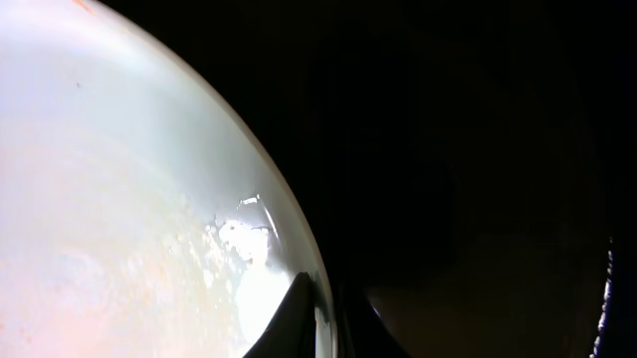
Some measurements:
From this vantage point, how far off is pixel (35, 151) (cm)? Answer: 10.8 cm
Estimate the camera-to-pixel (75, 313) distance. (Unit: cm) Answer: 12.1 cm
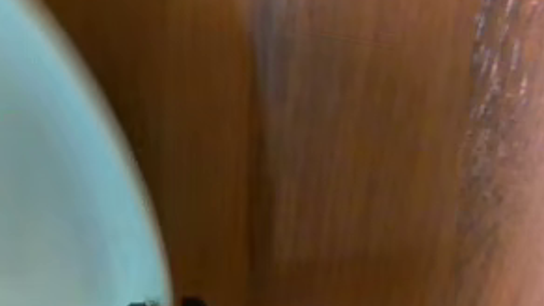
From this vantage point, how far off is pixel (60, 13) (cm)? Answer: 8.6 cm
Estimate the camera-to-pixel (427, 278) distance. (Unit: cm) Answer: 9.3 cm
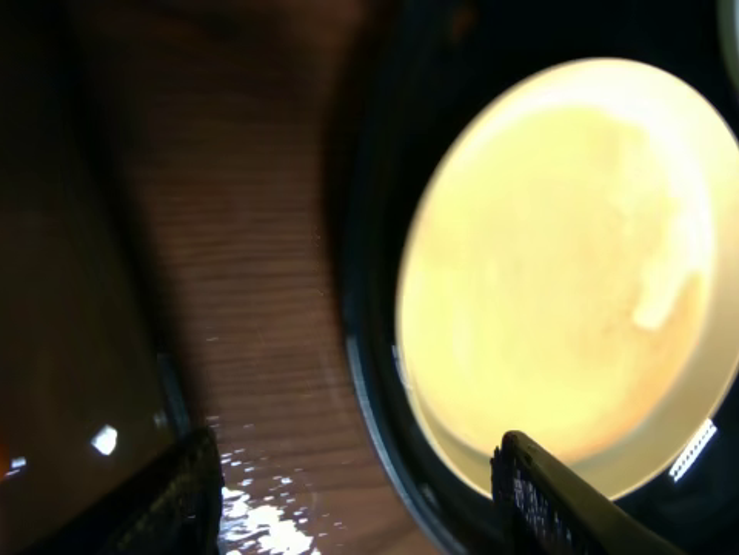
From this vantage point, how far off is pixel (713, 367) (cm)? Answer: 24.3 cm
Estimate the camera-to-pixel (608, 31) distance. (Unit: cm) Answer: 20.8 cm
